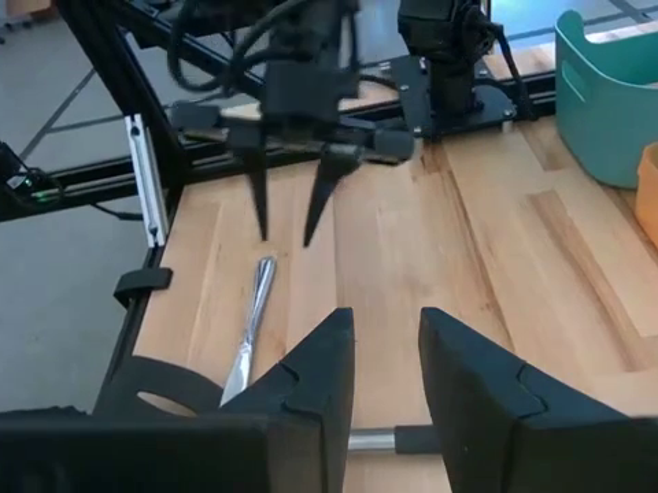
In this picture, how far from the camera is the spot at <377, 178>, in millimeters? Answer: 517 mm.
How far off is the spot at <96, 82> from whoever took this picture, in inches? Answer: It's roughly 129.9 in from the lens.
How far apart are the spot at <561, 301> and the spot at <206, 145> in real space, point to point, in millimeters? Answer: About 471 mm apart.
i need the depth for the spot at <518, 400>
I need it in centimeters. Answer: Looks like 6.1 cm.
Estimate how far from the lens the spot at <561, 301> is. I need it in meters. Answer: It's roughly 0.356 m from the lens.
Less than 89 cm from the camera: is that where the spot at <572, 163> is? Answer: yes
